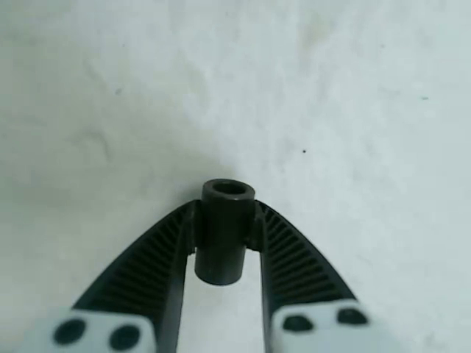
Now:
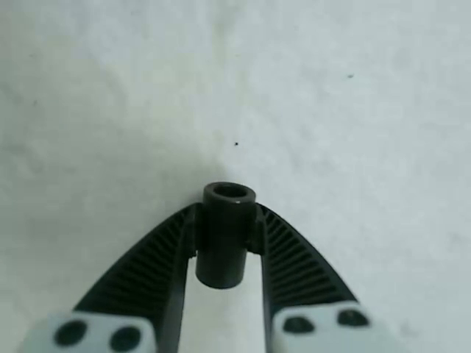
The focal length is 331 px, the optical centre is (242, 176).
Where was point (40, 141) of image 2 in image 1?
[120, 127]
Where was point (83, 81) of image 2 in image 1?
[169, 73]
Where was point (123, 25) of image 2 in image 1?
[216, 22]
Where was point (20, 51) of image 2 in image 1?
[111, 36]
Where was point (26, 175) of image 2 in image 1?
[101, 158]
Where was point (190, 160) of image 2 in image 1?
[260, 162]
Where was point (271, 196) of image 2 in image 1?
[333, 205]
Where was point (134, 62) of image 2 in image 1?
[221, 60]
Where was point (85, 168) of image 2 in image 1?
[160, 158]
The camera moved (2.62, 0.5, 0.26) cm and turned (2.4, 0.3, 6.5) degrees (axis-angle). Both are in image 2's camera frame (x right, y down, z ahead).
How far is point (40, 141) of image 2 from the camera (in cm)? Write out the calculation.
Match in image 1: (120, 127)
Lens distortion: small
With the camera's turn undone = (120, 127) rotated by (-2.4, -0.3, -6.5) degrees = (115, 155)
Disparity in x = 115 − 40 = 75 px
Pixels from centre = 115 − 242 = -127 px
Depth = (focal length × move right − pixels from centre × move ahead) ÷ disparity = (331 × 2.62 − (-127) × 0.26) ÷ 75 = (867.22 − (-33.02)) ÷ 75 = 900.24 ÷ 75 = 12.0 cm
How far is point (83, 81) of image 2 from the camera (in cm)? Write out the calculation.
Match in image 1: (169, 73)
Lens distortion: small
With the camera's turn undone = (169, 73) rotated by (-2.4, -0.3, -6.5) degrees = (158, 97)
Disparity in x = 158 − 83 = 75 px
Pixels from centre = 158 − 242 = -84 px
Depth = (focal length × move right − pixels from centre × move ahead) ÷ disparity = (331 × 2.62 − (-84) × 0.26) ÷ 75 = (867.22 − (-21.84)) ÷ 75 = 889.06 ÷ 75 = 11.9 cm
